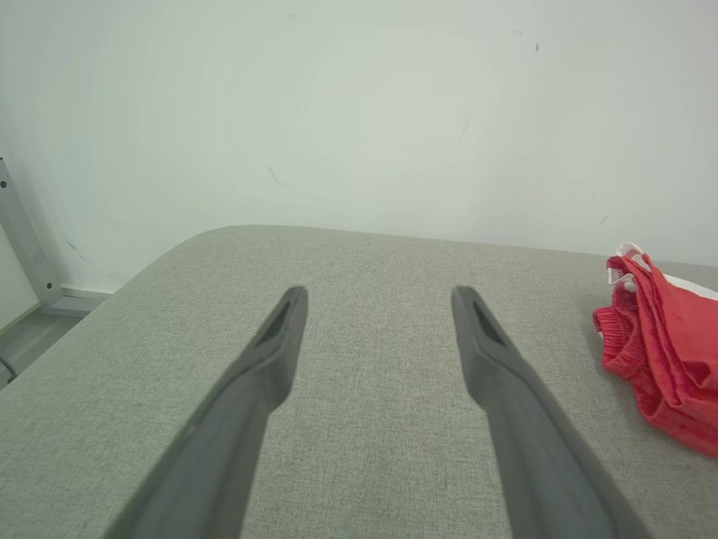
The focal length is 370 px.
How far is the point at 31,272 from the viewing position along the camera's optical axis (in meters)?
0.70

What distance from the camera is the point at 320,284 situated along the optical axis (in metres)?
0.36

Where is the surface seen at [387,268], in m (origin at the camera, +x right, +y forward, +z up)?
(0.031, 0.390, 0.002)

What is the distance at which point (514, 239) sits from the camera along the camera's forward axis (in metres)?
0.63

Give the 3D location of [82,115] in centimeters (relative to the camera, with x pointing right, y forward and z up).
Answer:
(-46.6, 62.1, 26.0)

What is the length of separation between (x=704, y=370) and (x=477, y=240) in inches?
17.63

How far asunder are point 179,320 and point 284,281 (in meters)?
0.10

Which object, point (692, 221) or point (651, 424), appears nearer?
point (651, 424)

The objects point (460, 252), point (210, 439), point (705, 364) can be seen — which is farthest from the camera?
point (460, 252)

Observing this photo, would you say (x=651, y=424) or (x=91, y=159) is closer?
(x=651, y=424)

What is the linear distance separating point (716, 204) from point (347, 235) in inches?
24.36

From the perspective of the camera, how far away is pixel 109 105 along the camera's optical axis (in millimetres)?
609

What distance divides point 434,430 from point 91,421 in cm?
22.4

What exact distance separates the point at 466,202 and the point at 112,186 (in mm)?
635

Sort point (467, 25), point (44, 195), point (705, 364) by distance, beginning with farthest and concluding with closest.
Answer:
1. point (44, 195)
2. point (467, 25)
3. point (705, 364)

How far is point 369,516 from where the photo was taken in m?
0.18

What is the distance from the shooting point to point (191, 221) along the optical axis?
0.68 meters

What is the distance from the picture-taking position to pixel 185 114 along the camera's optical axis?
1.970 feet

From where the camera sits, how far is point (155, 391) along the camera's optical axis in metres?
0.25

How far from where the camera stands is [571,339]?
29.1cm

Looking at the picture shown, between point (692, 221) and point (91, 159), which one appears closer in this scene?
point (692, 221)

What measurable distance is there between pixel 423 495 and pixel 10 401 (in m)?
0.29

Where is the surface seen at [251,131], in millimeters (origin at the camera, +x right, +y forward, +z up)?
(-173, 599, 224)
